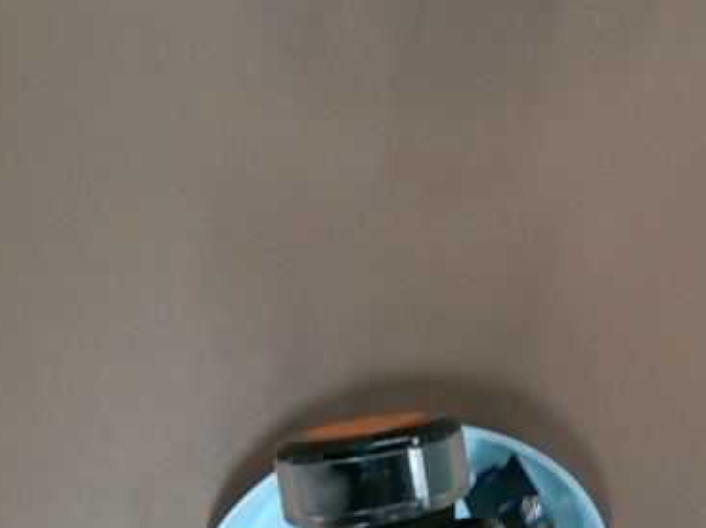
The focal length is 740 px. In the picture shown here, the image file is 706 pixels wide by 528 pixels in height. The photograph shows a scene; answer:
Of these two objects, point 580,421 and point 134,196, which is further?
point 580,421

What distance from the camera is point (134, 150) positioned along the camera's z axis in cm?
27.0

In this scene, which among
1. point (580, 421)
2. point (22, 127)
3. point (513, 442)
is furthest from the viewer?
point (580, 421)

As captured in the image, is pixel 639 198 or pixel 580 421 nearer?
pixel 639 198

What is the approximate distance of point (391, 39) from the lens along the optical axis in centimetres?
26.3

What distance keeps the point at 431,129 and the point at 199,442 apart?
0.15 metres

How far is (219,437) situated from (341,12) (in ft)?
0.55

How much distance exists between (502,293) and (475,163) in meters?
0.05

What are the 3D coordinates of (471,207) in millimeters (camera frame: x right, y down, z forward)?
(46, -21, 281)

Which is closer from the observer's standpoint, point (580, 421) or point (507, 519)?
point (507, 519)

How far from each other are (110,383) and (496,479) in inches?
6.17

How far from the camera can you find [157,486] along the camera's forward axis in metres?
0.31

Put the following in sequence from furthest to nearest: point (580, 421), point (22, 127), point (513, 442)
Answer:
point (580, 421) → point (513, 442) → point (22, 127)

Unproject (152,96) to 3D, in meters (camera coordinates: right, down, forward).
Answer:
(-0.067, -0.056, 0.265)

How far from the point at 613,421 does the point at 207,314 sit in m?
0.18

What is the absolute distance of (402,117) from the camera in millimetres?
271

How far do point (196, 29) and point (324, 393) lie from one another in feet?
0.46

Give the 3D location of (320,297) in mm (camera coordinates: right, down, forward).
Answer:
(-12, 13, 288)

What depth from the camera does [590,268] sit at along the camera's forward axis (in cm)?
29.0

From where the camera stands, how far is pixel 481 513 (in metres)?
0.29

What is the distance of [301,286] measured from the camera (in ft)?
0.94

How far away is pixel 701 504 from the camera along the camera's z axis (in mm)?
325

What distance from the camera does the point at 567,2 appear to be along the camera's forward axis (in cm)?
26.3
